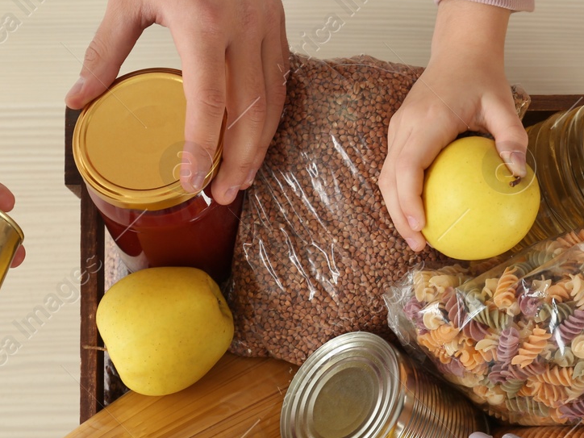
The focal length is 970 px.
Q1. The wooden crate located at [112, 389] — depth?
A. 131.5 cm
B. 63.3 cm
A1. B

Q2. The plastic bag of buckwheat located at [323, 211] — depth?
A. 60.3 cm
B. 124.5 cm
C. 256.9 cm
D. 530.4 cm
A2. A

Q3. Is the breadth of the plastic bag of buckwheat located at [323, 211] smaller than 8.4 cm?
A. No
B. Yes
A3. A

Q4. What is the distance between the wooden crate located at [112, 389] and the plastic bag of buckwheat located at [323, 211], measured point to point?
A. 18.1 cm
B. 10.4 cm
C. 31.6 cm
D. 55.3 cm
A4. A

